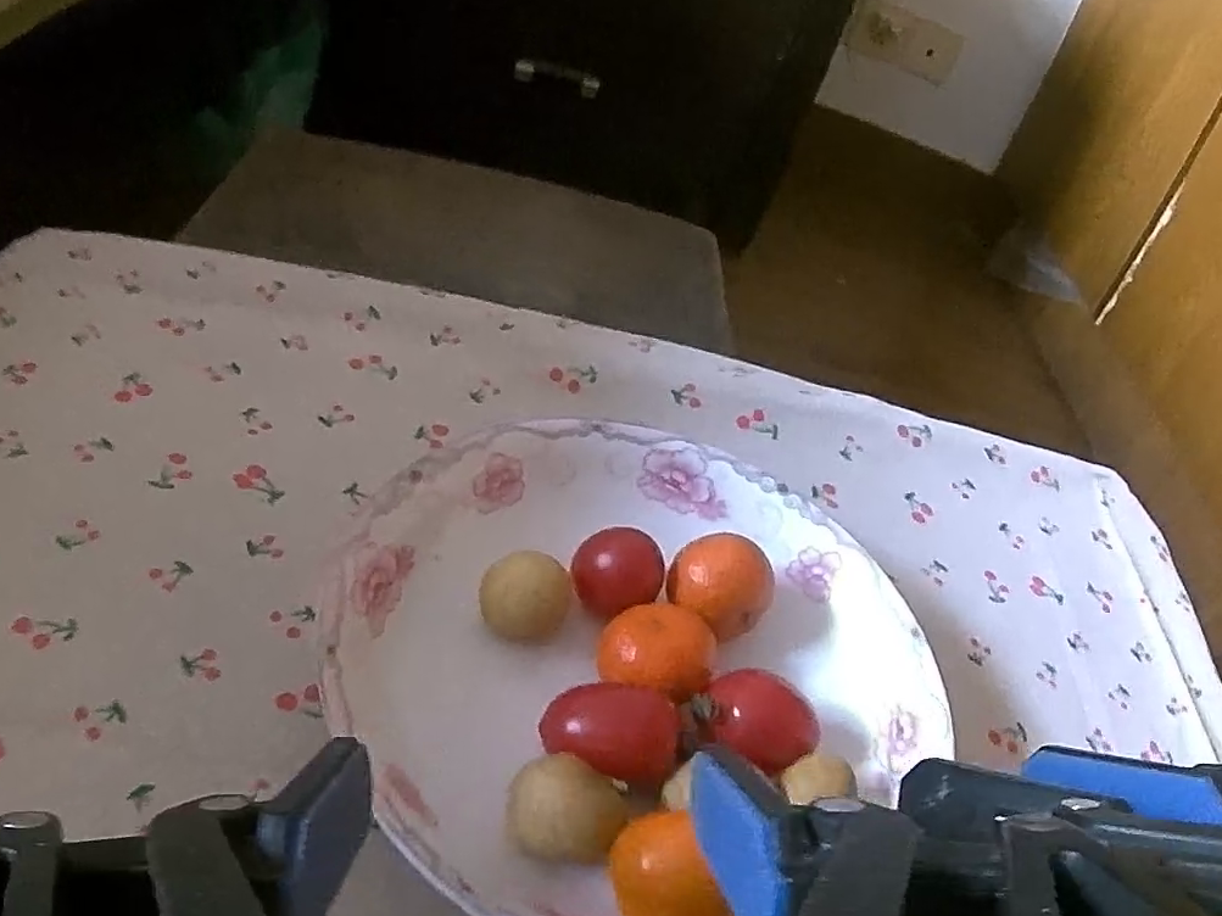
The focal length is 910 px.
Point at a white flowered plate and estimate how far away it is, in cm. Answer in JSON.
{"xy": [437, 710], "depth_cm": 24.4}
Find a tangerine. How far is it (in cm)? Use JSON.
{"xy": [659, 883], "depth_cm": 19.4}
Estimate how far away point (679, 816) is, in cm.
20.5
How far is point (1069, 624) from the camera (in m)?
0.342
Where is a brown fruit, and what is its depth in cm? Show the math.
Location: (565, 808)
Edge pixels: (533, 859), (590, 768)
Span in the image = sqrt((590 - 533)^2 + (859 - 768)^2) = 107 px
True span ≈ 2.7 cm
Depth = focal length * true span / span in the image = 910 * 2.7 / 107 = 23.0 cm
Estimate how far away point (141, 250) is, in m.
0.364
